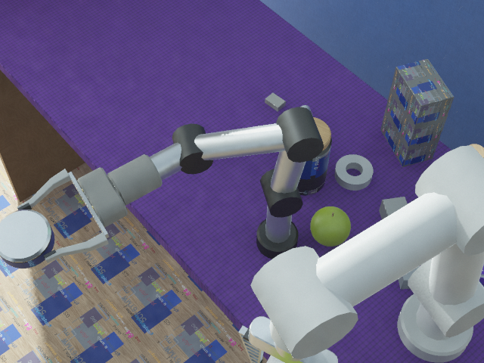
- the box at (416, 112) z-depth: 4.3 ft
- the can at (25, 238) distance from lens: 3.7 ft
- closest between the block at (275, 102) and the surface at (123, 345): The block at (275, 102)
- the surface at (337, 166) distance from viewpoint: 4.6 ft
